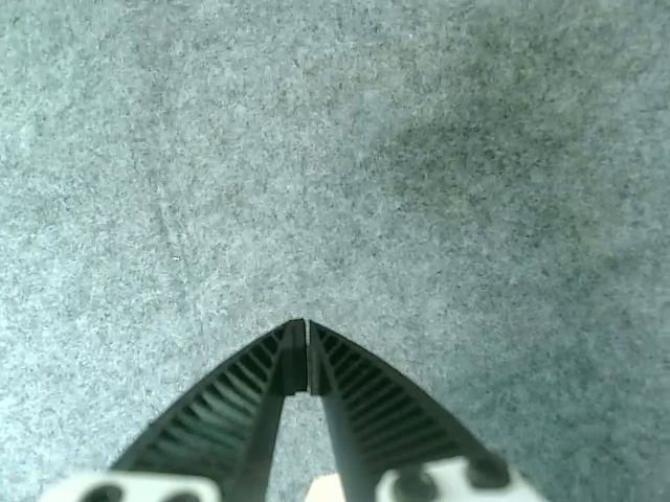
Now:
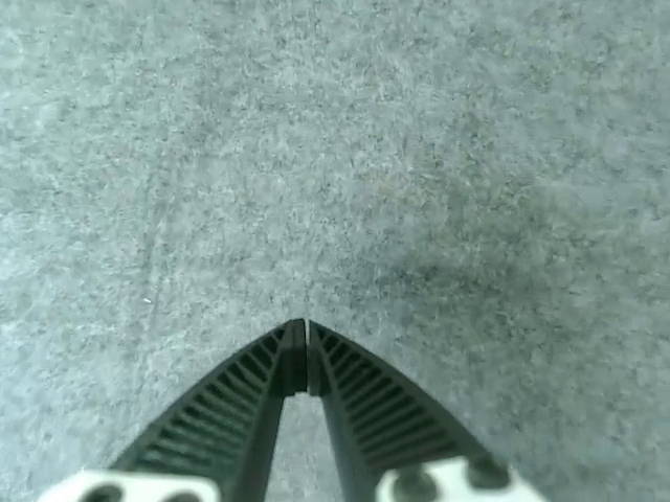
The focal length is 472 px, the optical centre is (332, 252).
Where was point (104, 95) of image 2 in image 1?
[63, 97]
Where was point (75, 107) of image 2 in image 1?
[45, 118]
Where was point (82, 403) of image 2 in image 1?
[162, 357]
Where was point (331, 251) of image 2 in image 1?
[310, 153]
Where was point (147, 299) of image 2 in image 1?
[175, 257]
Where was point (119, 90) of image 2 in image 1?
[73, 87]
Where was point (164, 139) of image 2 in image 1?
[128, 113]
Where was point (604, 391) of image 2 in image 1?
[610, 181]
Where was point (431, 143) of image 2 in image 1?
[365, 9]
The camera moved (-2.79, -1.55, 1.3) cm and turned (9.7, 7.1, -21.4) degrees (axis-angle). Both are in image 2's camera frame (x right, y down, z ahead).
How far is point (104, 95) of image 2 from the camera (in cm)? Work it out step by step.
Match in image 1: (63, 97)
Lens distortion: small
Corrected for the turn = (63, 97) rotated by (-9.7, -7.1, 21.4) degrees = (64, 74)
Disparity in x = 64 − 104 = -40 px
Pixels from centre = 64 − 332 = -268 px
Depth = (focal length × move right − pixels from centre × move ahead) / disparity = (472 × (-2.79) − (-268) × 1.3) / (-40) = (-1316.88 − (-348.4)) / (-40) = -968.48 / (-40) = 24.2 cm
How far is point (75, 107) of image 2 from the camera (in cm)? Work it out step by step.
Match in image 1: (45, 118)
Lens distortion: small
Corrected for the turn = (45, 118) rotated by (-9.7, -7.1, 21.4) degrees = (36, 85)
Disparity in x = 36 − 75 = -39 px
Pixels from centre = 36 − 332 = -296 px
Depth = (focal length × move right − pixels from centre × move ahead) / disparity = (472 × (-2.79) − (-296) × 1.3) / (-39) = (-1316.88 − (-384.8)) / (-39) = -932.08 / (-39) = 23.9 cm
